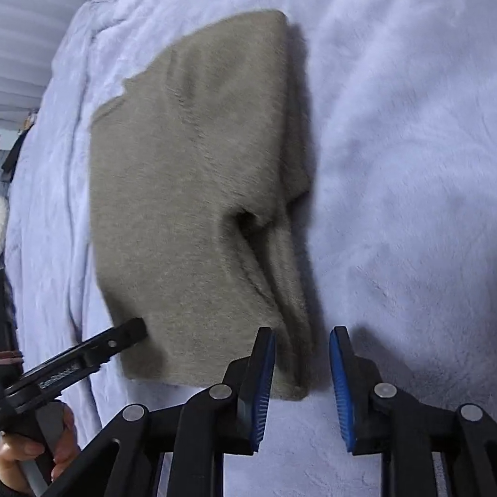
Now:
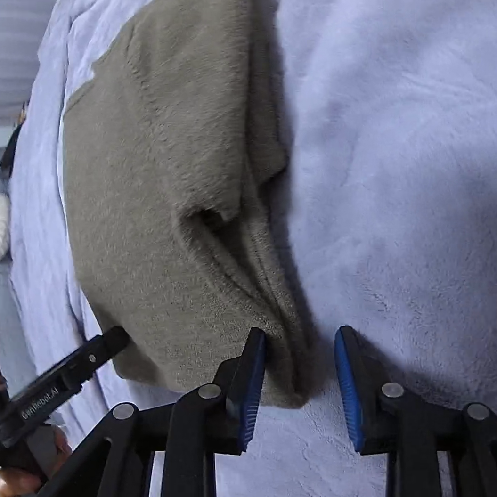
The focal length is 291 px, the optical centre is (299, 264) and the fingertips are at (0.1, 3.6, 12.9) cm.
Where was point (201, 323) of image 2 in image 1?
[221, 319]
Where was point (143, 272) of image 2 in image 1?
[174, 270]
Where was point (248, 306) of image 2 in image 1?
[261, 306]
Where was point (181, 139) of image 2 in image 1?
[226, 157]
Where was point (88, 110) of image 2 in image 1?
[121, 125]
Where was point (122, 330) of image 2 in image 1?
[142, 324]
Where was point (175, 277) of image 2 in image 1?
[203, 276]
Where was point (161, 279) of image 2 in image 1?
[191, 277]
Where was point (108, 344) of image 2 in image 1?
[129, 332]
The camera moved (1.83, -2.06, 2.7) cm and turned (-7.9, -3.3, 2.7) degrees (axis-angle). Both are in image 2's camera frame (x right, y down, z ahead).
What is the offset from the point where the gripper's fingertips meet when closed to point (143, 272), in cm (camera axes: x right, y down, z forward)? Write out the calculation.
Match in image 1: (174, 270)
Lens distortion: too large to triangulate
Depth by eye ≈ 15.0 cm
Right of the camera ≈ -9.0 cm
Down from the camera ≈ 0.4 cm
Offset = (right, down, depth) - fingertips = (-9.0, 0.4, 15.0) - (0.1, 3.6, 12.9) = (-9.1, -3.2, 2.1) cm
Between the fingers? no
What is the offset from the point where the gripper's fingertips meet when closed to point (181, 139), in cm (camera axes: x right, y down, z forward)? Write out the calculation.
Match in image 1: (226, 157)
Lens distortion: too large to triangulate
Depth by eye ≈ 11.1 cm
Right of the camera ≈ -5.1 cm
Down from the camera ≈ -5.5 cm
Offset = (right, down, depth) - fingertips = (-5.1, -5.5, 11.1) - (0.1, 3.6, 12.9) = (-5.2, -9.1, -1.8) cm
Between the fingers? no
